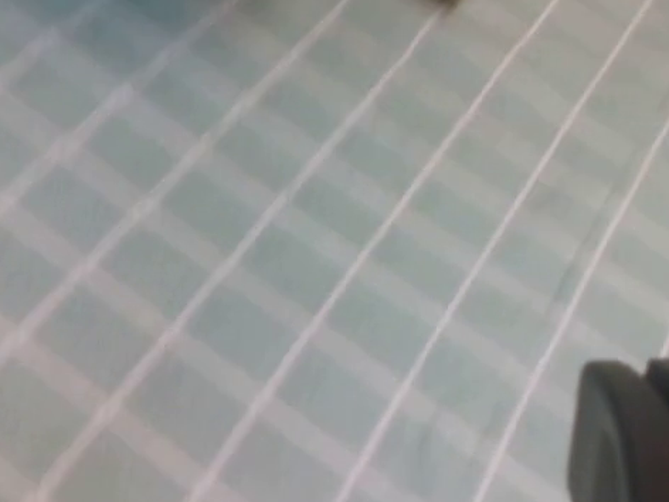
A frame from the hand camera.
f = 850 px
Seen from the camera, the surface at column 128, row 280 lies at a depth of 372 mm.
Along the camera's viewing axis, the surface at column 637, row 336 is 414 mm out.
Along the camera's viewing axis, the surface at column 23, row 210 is 380 mm out.
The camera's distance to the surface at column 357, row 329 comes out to 383 mm.
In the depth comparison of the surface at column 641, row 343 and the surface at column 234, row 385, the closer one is the surface at column 234, row 385.
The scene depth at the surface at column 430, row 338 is 389 mm.
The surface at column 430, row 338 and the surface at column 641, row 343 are 105 mm apart.
